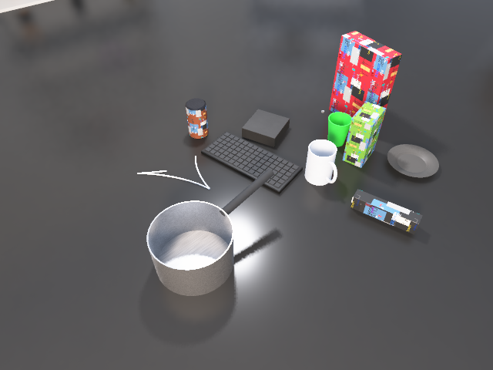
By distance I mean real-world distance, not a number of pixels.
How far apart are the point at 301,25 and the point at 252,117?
0.84 meters

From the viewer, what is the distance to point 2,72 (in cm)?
166.7

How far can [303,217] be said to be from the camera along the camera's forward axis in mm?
1116

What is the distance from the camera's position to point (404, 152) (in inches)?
51.01

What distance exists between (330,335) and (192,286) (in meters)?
0.32

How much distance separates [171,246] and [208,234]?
100mm

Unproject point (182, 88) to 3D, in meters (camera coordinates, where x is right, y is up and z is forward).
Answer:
(-0.250, 0.376, 1.576)

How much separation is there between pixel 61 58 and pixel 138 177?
0.87 meters

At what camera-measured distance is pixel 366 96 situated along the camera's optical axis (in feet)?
4.25

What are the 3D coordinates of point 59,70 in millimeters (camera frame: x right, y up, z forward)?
(-771, 472, 1674)

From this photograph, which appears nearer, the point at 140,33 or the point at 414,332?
the point at 414,332

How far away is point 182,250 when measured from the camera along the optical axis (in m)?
1.03

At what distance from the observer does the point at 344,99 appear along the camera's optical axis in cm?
138.1

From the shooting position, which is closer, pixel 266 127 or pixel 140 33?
pixel 266 127

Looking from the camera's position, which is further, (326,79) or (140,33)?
(140,33)

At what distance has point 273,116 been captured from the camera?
138.3 cm

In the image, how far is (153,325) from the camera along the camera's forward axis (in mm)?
900
